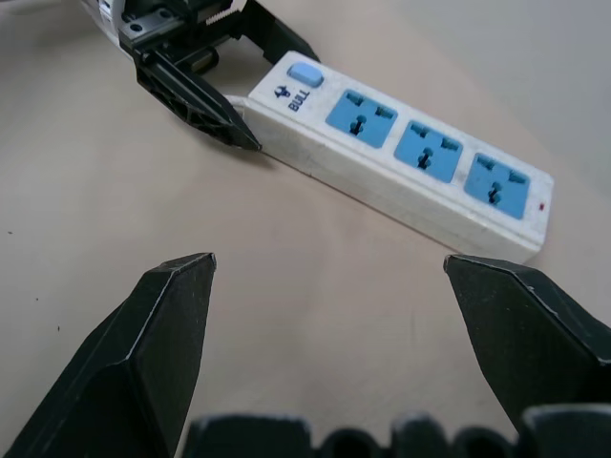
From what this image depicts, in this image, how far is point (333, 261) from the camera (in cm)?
20.3

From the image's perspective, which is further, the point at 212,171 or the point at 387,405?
the point at 212,171

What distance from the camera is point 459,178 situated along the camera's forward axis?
8.13 inches

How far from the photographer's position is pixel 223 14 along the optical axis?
0.240 meters

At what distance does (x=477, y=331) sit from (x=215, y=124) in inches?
6.66

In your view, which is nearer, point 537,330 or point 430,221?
point 537,330

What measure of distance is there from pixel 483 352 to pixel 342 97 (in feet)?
0.565

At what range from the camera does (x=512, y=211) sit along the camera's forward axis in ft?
0.665

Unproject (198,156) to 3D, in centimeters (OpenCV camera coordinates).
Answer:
(-5.9, -4.2, 21.8)

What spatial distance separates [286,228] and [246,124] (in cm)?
6.6

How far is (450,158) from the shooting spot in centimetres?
21.2

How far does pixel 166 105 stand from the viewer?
21.5 centimetres

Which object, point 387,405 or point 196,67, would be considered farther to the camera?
point 196,67

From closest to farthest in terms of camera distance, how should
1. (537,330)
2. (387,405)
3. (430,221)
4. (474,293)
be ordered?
(537,330), (474,293), (387,405), (430,221)

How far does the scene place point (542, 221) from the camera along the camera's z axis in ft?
0.667

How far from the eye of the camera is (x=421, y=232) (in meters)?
0.225

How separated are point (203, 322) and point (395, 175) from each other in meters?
0.142

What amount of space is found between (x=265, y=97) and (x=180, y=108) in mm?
48

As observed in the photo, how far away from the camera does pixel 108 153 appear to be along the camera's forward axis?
0.205m

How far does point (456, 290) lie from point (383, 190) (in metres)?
0.118

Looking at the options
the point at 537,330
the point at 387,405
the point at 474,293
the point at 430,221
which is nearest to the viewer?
the point at 537,330

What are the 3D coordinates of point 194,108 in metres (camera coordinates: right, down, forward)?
(-0.057, -0.065, 0.202)

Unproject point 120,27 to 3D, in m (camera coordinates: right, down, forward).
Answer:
(-0.094, -0.106, 0.196)
